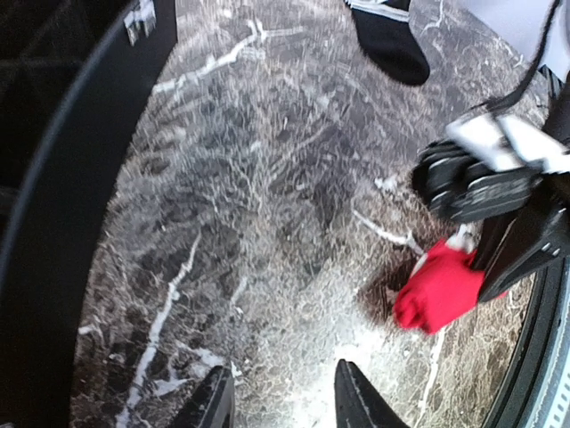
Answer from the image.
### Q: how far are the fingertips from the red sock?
106 millimetres

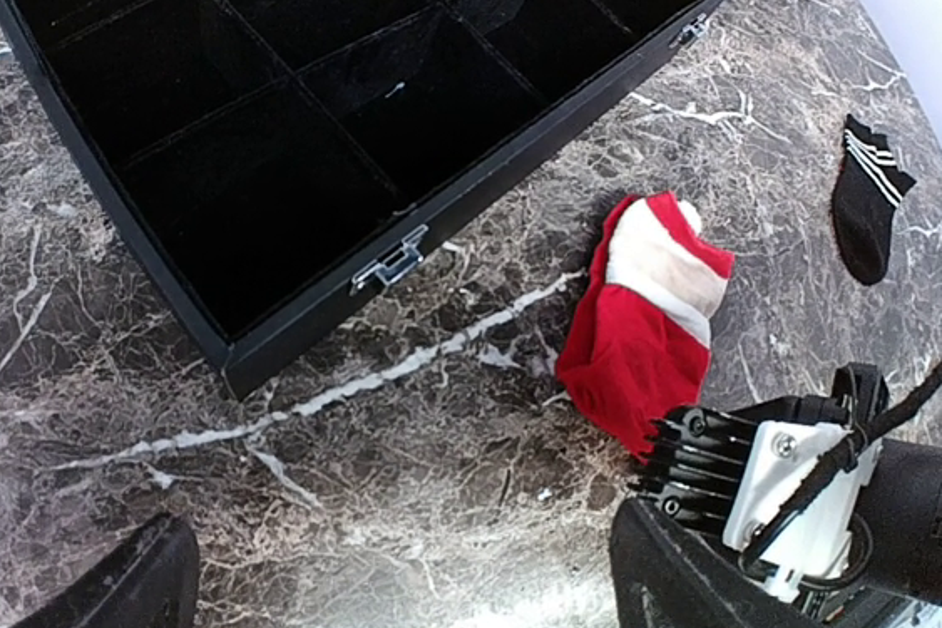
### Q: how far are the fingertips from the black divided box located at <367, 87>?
219 millimetres

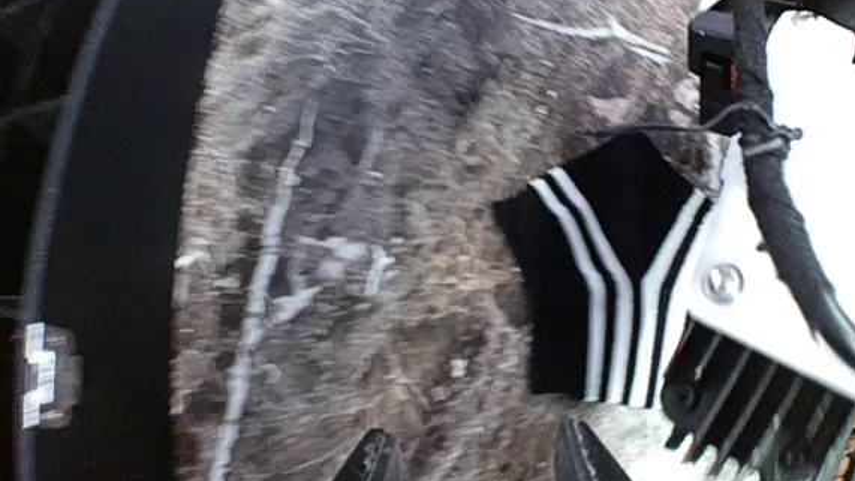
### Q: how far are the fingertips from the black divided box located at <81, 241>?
141 millimetres

